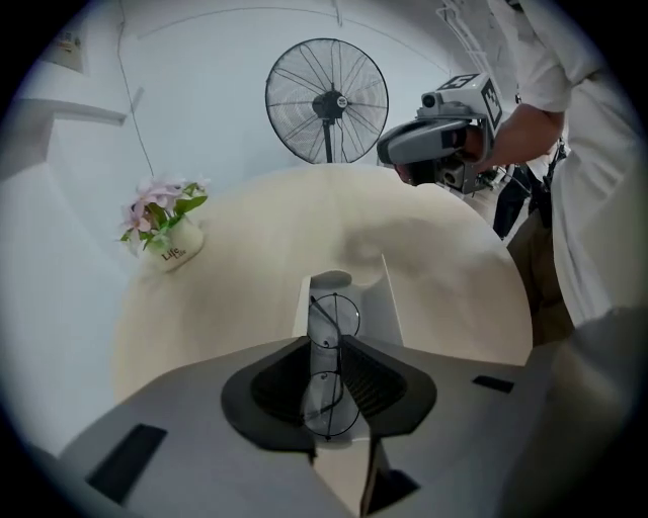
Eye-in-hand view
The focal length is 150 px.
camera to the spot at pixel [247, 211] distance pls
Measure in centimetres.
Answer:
38.8cm
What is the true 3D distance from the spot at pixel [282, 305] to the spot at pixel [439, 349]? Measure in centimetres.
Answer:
18.9cm
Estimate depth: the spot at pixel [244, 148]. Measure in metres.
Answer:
0.990m
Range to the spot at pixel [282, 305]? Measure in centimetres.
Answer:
18.5cm
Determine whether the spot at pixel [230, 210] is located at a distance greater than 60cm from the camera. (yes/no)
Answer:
no
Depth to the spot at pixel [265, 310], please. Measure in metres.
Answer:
0.182m
